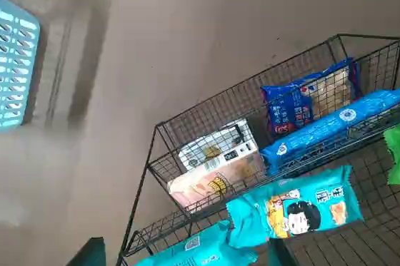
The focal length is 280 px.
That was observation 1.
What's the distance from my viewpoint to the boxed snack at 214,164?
17 in
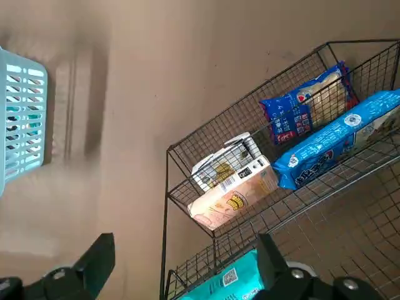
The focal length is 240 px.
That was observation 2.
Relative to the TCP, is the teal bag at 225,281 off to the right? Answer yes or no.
yes
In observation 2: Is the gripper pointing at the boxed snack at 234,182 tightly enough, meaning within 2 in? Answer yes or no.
no
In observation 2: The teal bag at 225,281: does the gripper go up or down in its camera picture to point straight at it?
down
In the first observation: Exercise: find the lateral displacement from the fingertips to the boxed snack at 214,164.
right by 1 in
